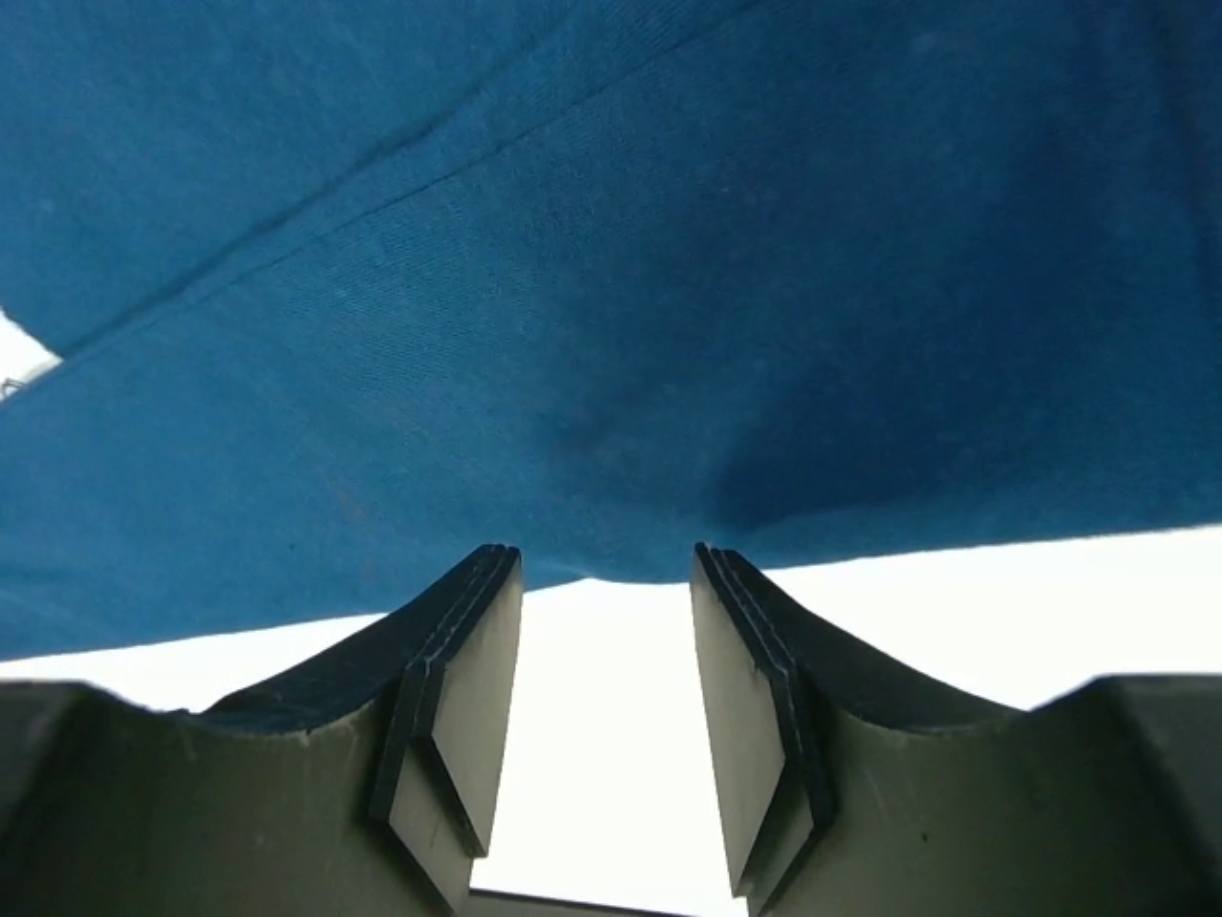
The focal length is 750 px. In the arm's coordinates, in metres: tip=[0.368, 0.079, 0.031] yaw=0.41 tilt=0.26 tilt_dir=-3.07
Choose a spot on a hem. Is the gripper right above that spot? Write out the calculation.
Hem: at (611, 516)
Going straight down, the gripper lands at: (618, 472)
Offset right in the image ≈ -0.001 m
Offset up in the image ≈ -0.015 m
Image right, in the arm's axes = (cos(yaw), sin(yaw)) = (cos(0.41), sin(0.41)) = (0.917, 0.399)
Image up, in the arm's axes = (-sin(yaw), cos(yaw)) = (-0.399, 0.917)
Move = offset right · image right + offset up · image up = -0.001 · (0.917, 0.399) + (-0.015) · (-0.399, 0.917) = (0.005, -0.014) m
New position = tip + move = (0.368, 0.079) + (0.005, -0.014) = (0.373, 0.065) m
Distance to move = √(0.005² + (-0.014)²) = 0.015 m
Lined up (within 0.02 m)? 0.015 < 0.02, so yes
